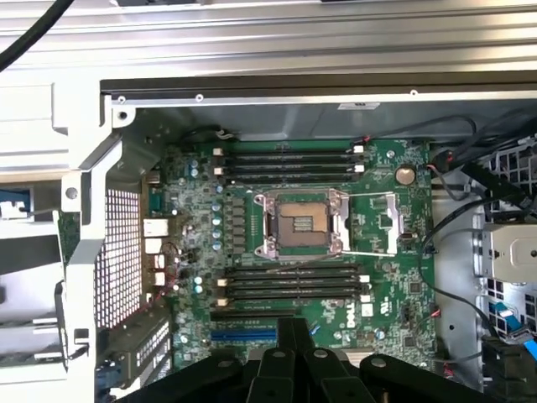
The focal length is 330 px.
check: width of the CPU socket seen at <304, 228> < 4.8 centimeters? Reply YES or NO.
NO

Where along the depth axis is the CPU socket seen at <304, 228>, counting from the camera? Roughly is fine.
The estimated depth of the CPU socket seen at <304, 228> from the camera is 0.36 meters.

